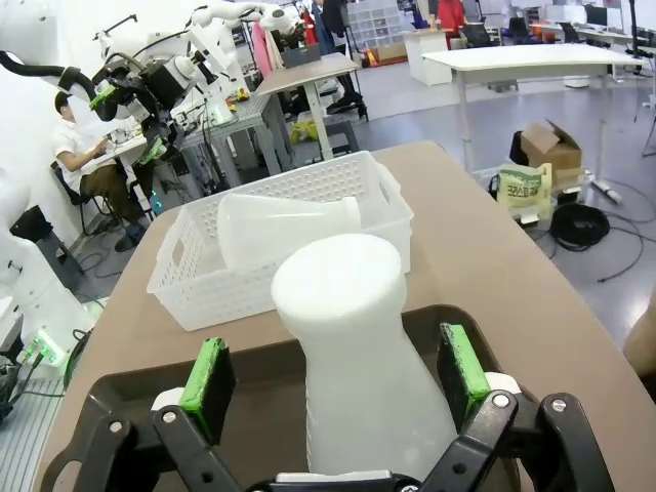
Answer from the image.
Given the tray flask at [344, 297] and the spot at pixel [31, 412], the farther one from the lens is the spot at pixel [31, 412].
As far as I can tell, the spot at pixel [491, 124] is 122 in from the camera.
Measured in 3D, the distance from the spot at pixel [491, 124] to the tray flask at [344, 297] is 140 in.
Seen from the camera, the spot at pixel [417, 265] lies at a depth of 16 in.
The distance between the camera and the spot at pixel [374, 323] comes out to 5 in.
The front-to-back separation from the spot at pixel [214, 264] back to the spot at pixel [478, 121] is 106 in.
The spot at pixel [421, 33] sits 168 in from the camera.
